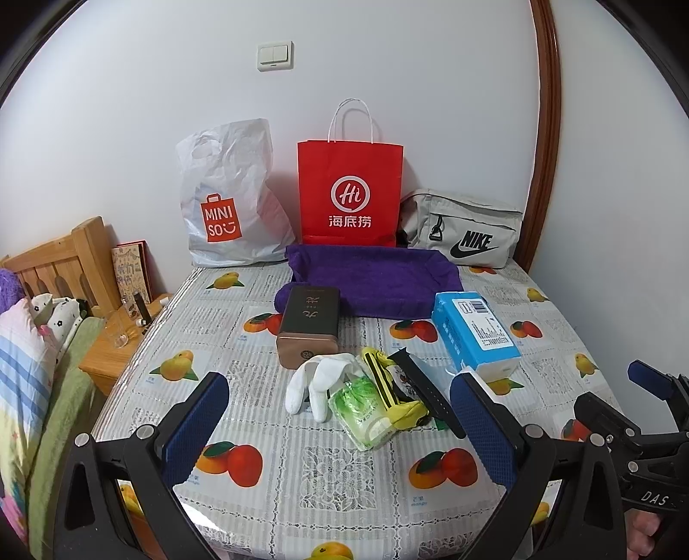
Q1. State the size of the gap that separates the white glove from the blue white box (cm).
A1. around 14.7 cm

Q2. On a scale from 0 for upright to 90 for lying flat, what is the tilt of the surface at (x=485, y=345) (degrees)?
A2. around 88°

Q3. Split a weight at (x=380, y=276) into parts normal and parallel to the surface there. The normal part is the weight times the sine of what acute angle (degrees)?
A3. around 90°

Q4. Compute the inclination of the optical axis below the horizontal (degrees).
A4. around 32°

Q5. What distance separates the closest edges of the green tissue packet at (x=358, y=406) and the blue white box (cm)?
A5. around 13.3 cm

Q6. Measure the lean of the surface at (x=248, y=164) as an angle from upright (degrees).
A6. around 7°

